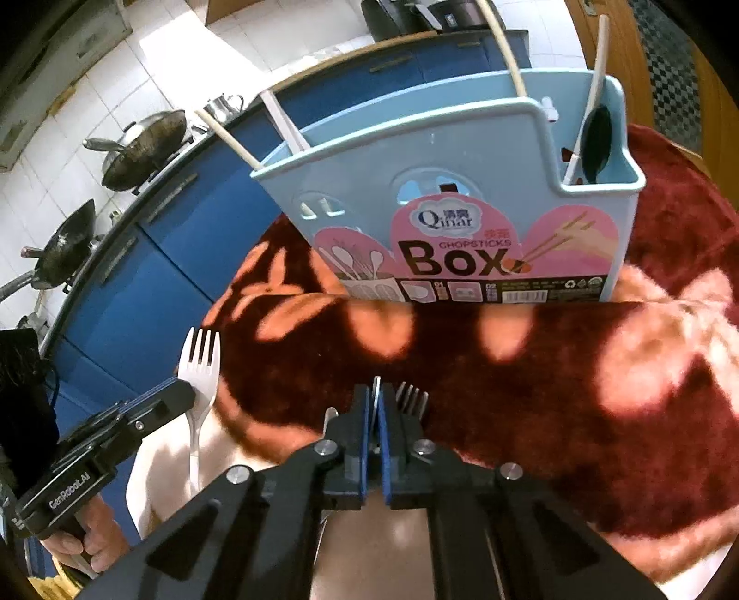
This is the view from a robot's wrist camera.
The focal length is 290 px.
depth from camera for the point at (x=337, y=98)
Use m. A rough figure will do. Tell me briefly.
=> That's 0.53 m.
Now find how far the point at (x=287, y=291) is from the point at (x=409, y=286). Use m. A rough figure will do. Tell me briefly.
=> 0.15 m or so.
Work out how far the point at (x=330, y=167) is from the camera's viewpoint. Use m. A rough figure will do. Tell me briefly.
=> Close to 0.11 m.
Identify the one closer to the camera: the point at (x=457, y=382) or the point at (x=287, y=291). Tell me briefly.
=> The point at (x=457, y=382), by the look of it.
Who's farther from the camera here, the point at (x=409, y=286) or the point at (x=562, y=231)? Tell me briefly.
=> I'd go with the point at (x=409, y=286).
How far are the point at (x=373, y=148) and the point at (x=562, y=231) from each other (m)? A rough figure will do. Tell me briefly.
=> Around 0.08 m, point to point.
